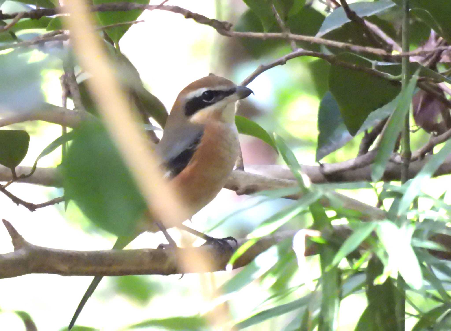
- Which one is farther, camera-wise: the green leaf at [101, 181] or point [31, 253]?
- Point [31, 253].
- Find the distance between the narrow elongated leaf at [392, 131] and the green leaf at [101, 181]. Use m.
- Roughly 0.166 m.
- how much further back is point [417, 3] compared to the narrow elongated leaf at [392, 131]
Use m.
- Roughly 0.096 m.
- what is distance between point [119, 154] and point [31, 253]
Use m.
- Roughly 0.107 m.
